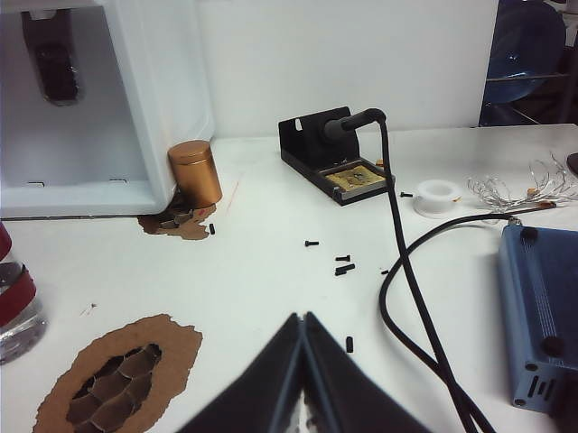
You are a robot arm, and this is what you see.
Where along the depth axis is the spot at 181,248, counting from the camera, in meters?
It's roughly 0.413 m from the lens.
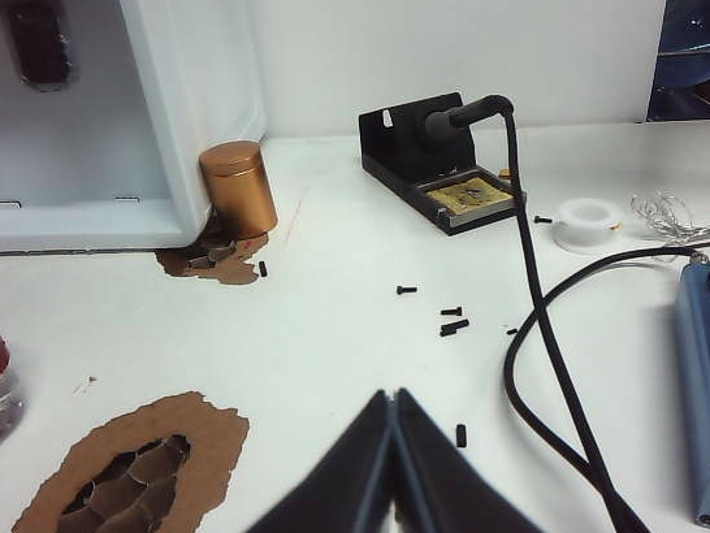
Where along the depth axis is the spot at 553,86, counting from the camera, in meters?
It's roughly 0.657 m from the lens.
